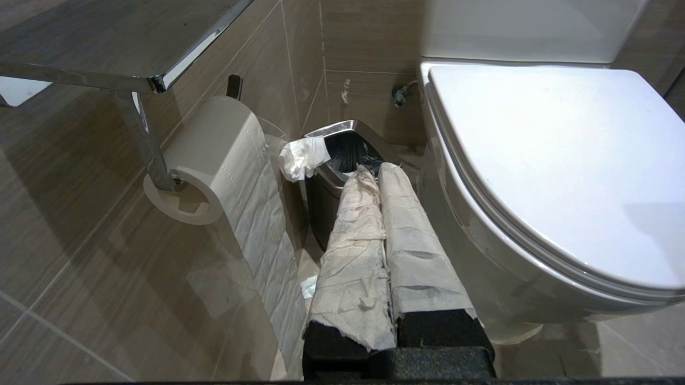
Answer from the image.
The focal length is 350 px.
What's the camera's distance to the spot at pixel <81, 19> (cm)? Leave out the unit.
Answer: 20.7
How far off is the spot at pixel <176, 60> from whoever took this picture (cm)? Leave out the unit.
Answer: 17.3
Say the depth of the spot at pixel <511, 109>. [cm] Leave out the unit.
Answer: 56.5
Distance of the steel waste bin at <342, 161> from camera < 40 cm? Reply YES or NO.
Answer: NO.
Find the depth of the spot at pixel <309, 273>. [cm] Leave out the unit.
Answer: 84.6
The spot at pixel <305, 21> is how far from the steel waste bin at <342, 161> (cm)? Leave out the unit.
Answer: 33.6
